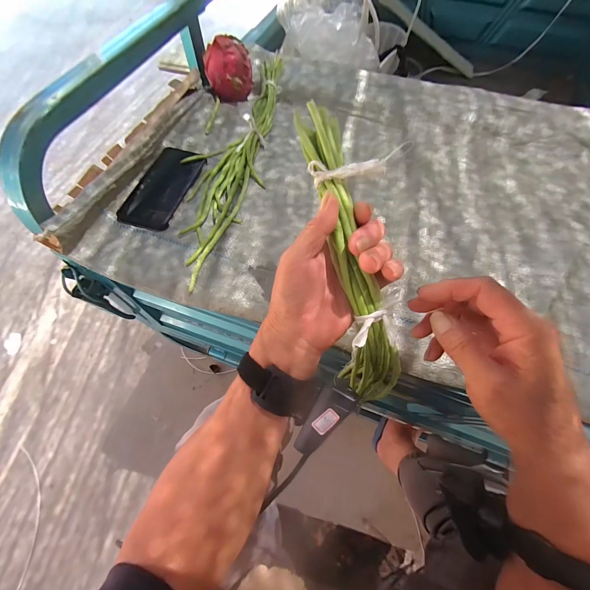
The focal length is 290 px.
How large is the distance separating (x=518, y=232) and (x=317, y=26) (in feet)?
2.372

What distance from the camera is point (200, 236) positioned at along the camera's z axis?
44.0 cm

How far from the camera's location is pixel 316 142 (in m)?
0.272

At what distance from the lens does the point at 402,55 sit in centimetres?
108.3

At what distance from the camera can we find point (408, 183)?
1.673ft

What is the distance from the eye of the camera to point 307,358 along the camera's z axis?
266mm

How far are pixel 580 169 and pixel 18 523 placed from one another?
1.798 metres

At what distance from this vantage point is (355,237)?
239 millimetres

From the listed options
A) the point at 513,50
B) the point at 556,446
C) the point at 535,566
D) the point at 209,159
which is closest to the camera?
the point at 556,446

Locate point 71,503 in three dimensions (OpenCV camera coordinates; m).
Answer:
(-0.770, 0.719, 1.003)

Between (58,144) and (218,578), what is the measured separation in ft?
7.953

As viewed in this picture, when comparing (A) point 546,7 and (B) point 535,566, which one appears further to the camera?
(A) point 546,7

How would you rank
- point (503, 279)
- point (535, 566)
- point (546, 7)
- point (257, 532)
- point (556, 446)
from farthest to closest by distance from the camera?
1. point (546, 7)
2. point (503, 279)
3. point (257, 532)
4. point (535, 566)
5. point (556, 446)

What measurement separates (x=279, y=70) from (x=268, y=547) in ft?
2.680

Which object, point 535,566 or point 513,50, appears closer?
point 535,566

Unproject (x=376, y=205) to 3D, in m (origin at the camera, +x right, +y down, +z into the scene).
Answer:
(0.135, -0.150, 0.485)

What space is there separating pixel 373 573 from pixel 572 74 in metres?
1.836

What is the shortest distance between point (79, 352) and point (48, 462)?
41.1 cm

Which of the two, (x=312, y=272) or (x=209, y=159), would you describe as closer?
(x=312, y=272)

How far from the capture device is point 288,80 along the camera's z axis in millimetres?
634

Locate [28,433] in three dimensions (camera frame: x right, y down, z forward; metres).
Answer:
(-0.997, 0.520, 1.086)

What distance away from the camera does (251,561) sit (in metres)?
0.314

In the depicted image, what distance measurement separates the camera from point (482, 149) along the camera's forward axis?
56.3 cm
